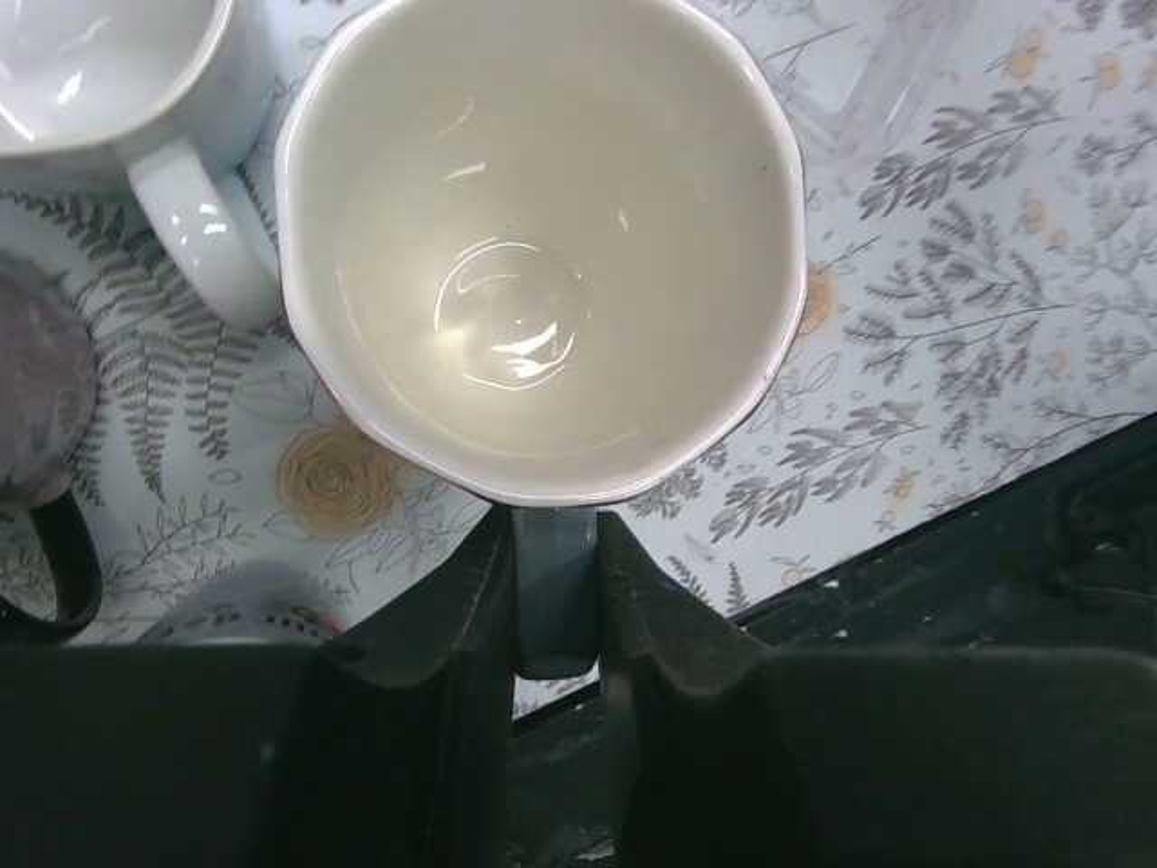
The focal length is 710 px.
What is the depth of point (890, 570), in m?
0.316
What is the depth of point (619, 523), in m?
0.132
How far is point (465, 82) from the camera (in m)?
0.117
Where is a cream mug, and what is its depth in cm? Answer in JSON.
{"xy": [539, 198], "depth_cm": 13.5}
